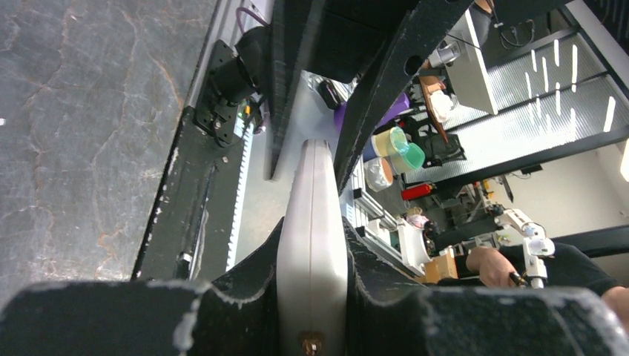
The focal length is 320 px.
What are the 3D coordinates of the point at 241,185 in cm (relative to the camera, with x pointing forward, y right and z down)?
(50.6, -12.3, 1.2)

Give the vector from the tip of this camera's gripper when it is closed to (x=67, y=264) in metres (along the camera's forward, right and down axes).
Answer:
(0.135, -0.225, 0.058)

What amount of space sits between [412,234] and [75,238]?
0.863 meters

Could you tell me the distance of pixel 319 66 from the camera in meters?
0.197

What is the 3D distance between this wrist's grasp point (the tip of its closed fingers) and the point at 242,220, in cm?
36.0

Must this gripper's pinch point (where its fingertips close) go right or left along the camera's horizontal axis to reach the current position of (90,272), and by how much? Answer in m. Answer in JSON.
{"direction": "left", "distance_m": 0.213}

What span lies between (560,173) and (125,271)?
4.874m

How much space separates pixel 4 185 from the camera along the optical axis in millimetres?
264

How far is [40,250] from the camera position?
271mm

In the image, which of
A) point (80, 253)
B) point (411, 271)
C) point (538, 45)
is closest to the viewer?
point (80, 253)

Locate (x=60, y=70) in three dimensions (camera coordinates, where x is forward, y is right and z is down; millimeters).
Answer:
(330, -271, -113)

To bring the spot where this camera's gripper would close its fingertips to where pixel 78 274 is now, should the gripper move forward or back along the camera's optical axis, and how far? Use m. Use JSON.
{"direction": "forward", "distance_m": 0.139}

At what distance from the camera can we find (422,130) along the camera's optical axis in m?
3.999

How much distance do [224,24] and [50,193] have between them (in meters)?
0.443

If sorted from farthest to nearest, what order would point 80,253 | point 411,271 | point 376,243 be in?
1. point 411,271
2. point 376,243
3. point 80,253

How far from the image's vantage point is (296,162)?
668 mm

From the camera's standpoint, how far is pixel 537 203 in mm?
4008

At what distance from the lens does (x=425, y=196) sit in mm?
4345

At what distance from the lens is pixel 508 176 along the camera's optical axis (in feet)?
13.711

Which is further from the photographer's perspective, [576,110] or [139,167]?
[576,110]

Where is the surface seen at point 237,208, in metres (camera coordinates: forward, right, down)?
(0.483, -0.123, 0.045)

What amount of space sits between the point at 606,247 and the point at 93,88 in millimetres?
4041

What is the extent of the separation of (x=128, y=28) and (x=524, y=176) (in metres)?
4.713

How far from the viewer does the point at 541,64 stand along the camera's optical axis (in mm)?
3927

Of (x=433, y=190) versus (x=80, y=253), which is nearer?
(x=80, y=253)

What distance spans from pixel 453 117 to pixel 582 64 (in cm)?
154.2

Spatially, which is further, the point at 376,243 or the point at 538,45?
the point at 538,45
